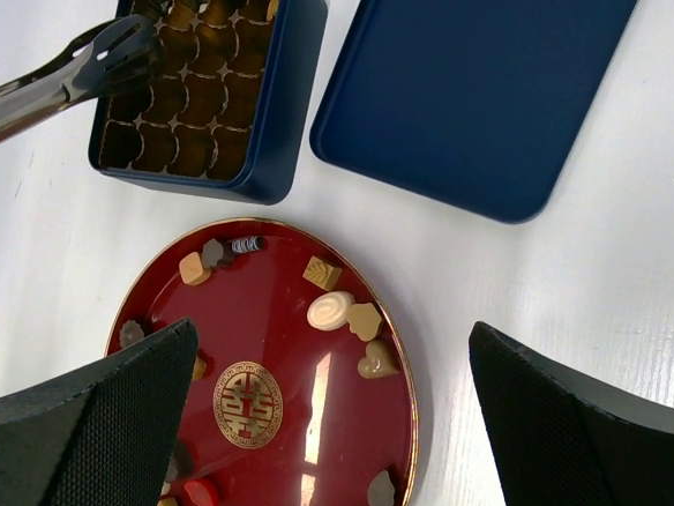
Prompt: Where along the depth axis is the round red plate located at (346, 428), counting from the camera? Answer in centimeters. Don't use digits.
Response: Thirty-three centimetres.

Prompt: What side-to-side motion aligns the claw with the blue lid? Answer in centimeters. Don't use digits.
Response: Right by nine centimetres.

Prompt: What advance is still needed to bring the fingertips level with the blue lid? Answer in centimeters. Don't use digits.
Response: Twenty-two centimetres.

